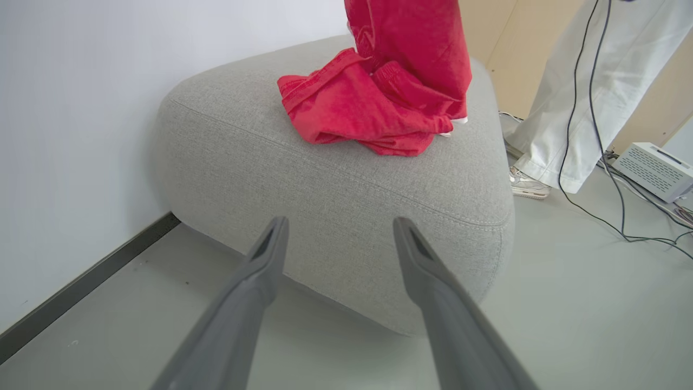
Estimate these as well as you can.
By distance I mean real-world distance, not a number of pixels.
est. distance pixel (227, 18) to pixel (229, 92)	0.25 m
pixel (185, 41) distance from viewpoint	0.43 m
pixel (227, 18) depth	0.48 m
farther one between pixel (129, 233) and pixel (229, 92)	pixel (129, 233)
